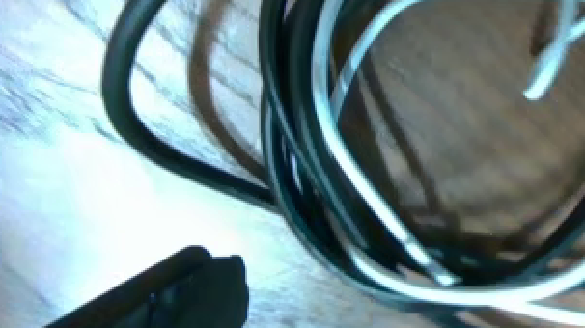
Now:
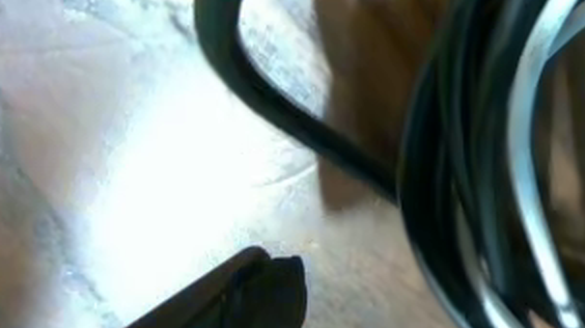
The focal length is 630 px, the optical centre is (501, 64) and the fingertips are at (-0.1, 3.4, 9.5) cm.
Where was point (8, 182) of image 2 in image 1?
out of view
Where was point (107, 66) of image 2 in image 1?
[60, 174]
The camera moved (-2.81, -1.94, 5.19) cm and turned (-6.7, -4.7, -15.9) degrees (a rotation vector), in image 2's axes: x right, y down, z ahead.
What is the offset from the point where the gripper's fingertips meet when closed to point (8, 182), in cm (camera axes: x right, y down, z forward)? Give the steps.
Match in image 1: out of view, so can't triangulate
Depth ≈ 10.5 cm
Right of the camera = (x - centre x) · depth / focal length = (8 - 501) · 10.5 / 630 = -8.2 cm
Down from the camera = (y - centre y) · depth / focal length = (182 - 64) · 10.5 / 630 = 2.0 cm
From the fingertips = (right, down, depth) - fingertips = (-8.2, 2.0, 10.5) - (-0.1, 3.4, 9.5) = (-8.1, -1.4, 1.0) cm
Between the fingers? no
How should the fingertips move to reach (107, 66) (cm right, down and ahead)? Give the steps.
Match in image 1: (60, 174)
Lens distortion: small
With the camera's turn undone = (60, 174) rotated by (6.7, 4.7, 15.9) degrees = (131, -14)
Disparity in y = -14 - 66 = -80 px
Pixels from centre = -14 - 64 = -78 px
Depth = (focal length · move down - pixels from centre · move ahead) / disparity = (630 · (-1.94) - (-78) · 5.19) / (-80) = (-1222.2 - (-404.82)) / (-80) = -817.38 / (-80) = 10.2 cm
Right of the camera = (x - centre x) · depth / focal length = (107 - 501) · 10.2 / 630 = -6.4 cm
Down from the camera = (y - centre y) · depth / focal length = (66 - 64) · 10.2 / 630 = 0.0 cm
From the fingertips = (right, down, depth) - fingertips = (-6.4, 0.0, 10.2) - (-0.1, 3.4, 9.5) = (-6.3, -3.4, 0.7) cm
Between the fingers? no
